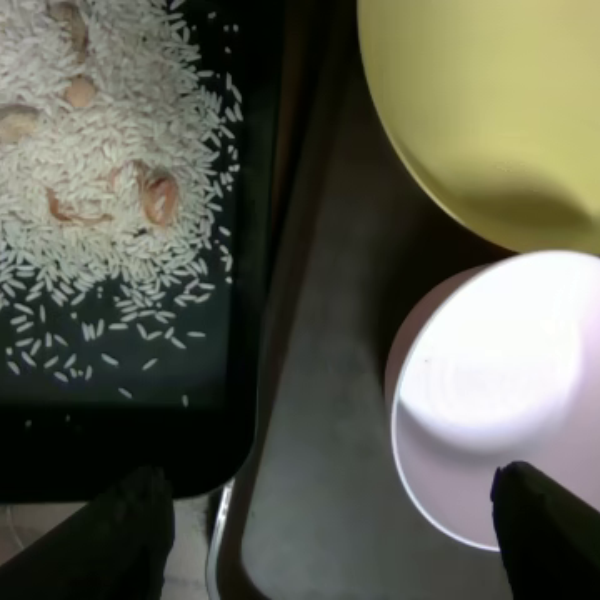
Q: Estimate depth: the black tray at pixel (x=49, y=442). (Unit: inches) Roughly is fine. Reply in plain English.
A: The black tray at pixel (x=49, y=442) sits about 8 inches away.
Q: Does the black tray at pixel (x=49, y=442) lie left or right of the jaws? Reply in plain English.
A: The answer is left.
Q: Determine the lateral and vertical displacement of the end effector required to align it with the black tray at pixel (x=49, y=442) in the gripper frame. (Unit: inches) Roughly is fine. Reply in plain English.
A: To line the gripper up with the black tray at pixel (x=49, y=442) in its own frame, it should move 4 inches left and 3 inches down.
